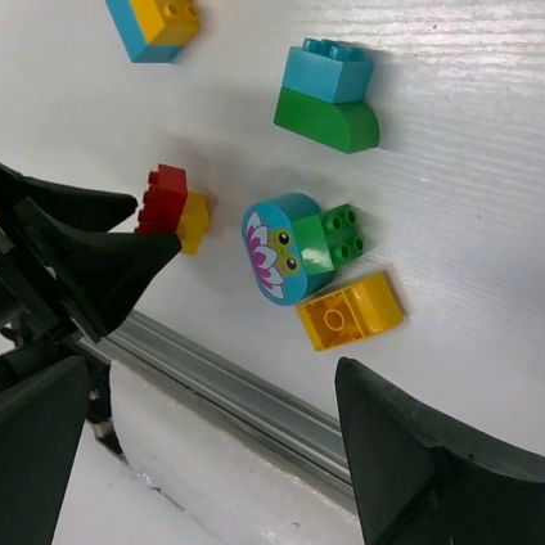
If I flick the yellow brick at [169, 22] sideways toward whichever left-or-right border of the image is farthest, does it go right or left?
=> Right
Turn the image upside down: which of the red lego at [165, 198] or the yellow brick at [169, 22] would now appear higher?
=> The red lego
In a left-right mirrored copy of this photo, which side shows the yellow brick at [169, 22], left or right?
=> Right
